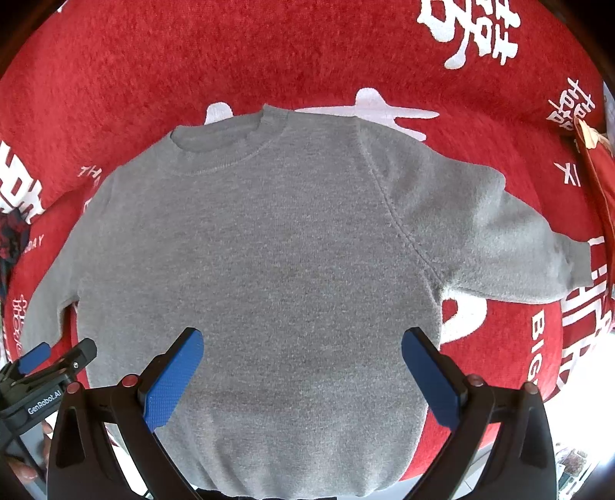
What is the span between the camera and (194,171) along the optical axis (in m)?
0.228

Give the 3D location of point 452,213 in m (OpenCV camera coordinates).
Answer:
(0.147, -0.047, 0.200)

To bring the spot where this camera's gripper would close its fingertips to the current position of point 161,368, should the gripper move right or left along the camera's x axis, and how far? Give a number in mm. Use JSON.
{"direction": "left", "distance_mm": 56}

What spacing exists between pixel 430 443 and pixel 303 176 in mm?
300

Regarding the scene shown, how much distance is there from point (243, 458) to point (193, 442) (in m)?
0.054

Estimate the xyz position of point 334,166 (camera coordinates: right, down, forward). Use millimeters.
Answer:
(28, -93, 220)

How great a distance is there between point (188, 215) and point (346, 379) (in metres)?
0.209

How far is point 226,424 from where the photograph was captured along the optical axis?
17.2cm

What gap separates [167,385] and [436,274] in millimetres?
210

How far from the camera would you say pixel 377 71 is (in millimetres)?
201

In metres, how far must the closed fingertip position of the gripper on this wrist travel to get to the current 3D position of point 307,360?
0.066

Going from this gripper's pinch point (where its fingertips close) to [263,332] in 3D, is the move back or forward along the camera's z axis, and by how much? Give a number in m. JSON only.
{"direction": "forward", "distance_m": 0.056}

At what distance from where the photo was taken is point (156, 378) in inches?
2.60

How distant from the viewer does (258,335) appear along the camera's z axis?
0.185 m

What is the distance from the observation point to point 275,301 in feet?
0.632

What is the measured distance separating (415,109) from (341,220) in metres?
0.202

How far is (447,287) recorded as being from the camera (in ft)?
0.609

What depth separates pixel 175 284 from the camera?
0.653 feet

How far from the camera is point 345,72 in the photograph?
0.678 feet

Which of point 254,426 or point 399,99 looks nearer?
point 254,426

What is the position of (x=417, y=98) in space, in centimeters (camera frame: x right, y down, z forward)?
(15.1, -21.8, 23.7)

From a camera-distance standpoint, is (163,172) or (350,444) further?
(163,172)

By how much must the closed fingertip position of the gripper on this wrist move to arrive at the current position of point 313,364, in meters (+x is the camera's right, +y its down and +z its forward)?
(0.005, 0.047, 0.049)

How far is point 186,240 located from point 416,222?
0.217 metres
